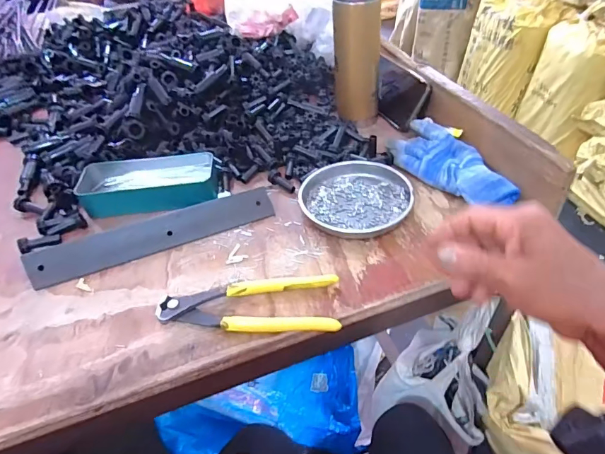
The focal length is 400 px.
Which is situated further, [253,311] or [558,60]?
[558,60]

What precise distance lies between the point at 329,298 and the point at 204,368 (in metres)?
0.125

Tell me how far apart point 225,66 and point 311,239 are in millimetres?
357

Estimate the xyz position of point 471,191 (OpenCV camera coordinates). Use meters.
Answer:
(0.191, -0.040, 0.436)

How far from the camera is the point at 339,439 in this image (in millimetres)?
966

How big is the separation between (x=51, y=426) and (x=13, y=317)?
0.131 m

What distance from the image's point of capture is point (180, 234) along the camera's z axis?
1.501 ft

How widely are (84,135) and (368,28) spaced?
0.419 metres

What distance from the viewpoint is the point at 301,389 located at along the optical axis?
110.7 cm

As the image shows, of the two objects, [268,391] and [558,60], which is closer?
[268,391]

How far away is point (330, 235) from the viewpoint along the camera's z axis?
44.5 cm

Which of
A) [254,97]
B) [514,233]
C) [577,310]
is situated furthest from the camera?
[254,97]

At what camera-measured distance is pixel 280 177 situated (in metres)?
0.518

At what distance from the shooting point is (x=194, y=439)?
1.014 m

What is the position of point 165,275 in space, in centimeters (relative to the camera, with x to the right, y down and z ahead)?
(-13.9, 5.1, 42.4)

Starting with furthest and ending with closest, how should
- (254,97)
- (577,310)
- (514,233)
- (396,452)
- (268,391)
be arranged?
(268,391), (254,97), (396,452), (514,233), (577,310)

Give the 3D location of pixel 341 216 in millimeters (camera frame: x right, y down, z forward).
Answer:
(47, -12, 465)

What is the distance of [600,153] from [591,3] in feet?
1.988

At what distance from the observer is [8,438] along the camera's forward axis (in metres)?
0.320

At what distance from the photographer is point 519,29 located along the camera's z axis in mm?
1640

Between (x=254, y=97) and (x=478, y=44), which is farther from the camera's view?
(x=478, y=44)

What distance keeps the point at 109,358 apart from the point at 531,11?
1938mm

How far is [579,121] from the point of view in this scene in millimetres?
1468
